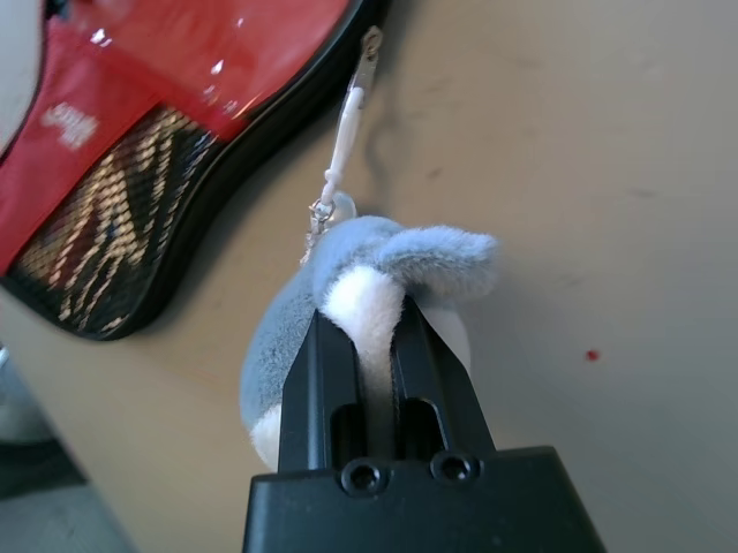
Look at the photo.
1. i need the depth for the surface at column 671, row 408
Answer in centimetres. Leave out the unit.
17
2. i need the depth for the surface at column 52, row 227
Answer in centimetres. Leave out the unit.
25
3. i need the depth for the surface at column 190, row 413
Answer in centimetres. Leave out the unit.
25
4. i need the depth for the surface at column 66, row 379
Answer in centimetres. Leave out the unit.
27
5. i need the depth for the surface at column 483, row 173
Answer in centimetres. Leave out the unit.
19
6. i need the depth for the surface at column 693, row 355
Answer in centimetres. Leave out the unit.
17
